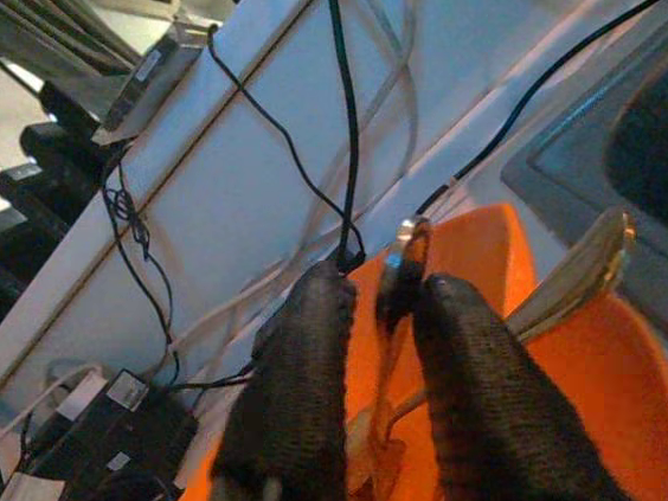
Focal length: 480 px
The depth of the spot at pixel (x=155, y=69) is 14.5 inches.
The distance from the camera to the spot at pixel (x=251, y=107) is 16.3 inches.
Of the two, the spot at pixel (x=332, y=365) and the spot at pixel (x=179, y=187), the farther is the spot at pixel (x=179, y=187).
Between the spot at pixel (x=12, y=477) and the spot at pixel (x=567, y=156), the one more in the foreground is the spot at pixel (x=567, y=156).
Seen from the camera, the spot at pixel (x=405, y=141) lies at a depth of 17.1 inches.
